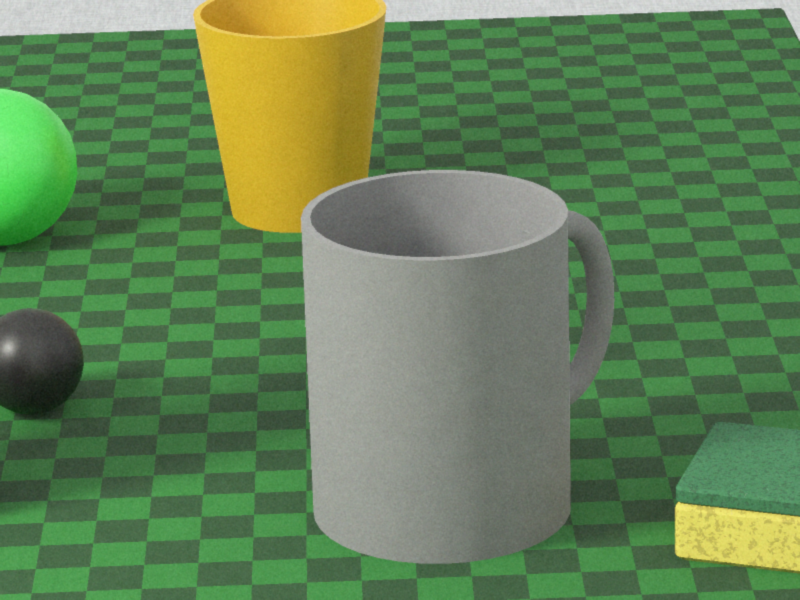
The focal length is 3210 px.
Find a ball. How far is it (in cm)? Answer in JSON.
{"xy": [37, 361], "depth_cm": 118.1}
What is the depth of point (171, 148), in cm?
149.3
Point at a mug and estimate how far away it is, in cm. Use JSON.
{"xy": [446, 361], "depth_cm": 104.9}
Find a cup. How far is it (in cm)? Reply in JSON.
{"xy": [290, 99], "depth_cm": 135.1}
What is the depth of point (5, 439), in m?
1.183
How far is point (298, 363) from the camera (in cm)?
124.4
